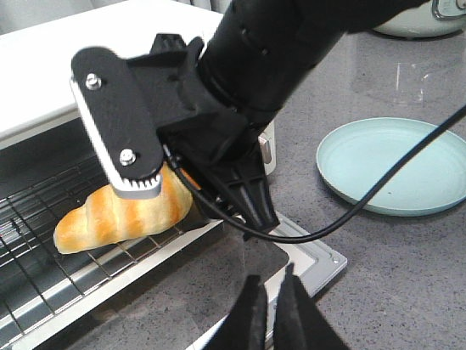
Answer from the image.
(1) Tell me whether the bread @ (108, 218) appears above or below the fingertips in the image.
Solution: above
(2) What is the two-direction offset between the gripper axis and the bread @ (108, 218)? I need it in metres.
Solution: 0.131 meters to the left, 0.073 meters down
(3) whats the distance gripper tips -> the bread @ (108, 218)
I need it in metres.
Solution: roughly 0.264 meters
